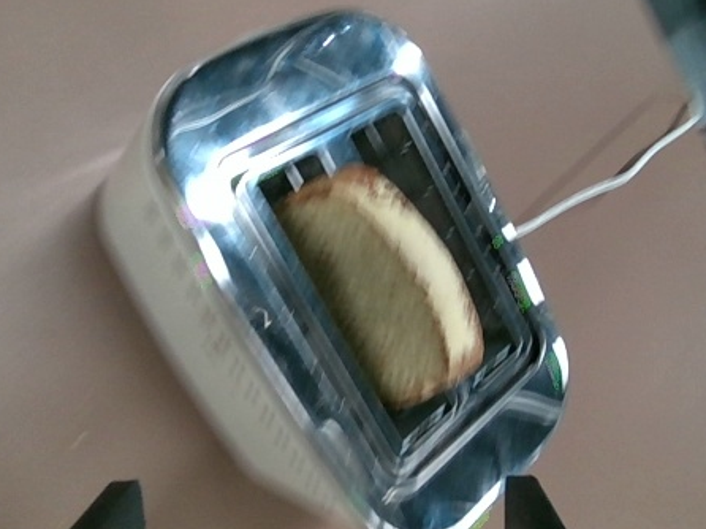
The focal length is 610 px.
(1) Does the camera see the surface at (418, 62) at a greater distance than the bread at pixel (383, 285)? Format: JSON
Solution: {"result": true}
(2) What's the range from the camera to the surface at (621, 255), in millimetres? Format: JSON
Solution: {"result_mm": 633}
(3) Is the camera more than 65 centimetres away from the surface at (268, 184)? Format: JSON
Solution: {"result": false}
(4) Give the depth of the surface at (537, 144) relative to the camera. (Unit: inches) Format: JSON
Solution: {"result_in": 23.2}
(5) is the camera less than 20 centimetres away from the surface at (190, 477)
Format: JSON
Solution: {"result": false}
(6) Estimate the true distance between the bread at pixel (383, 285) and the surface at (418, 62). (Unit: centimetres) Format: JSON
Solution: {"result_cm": 11.8}
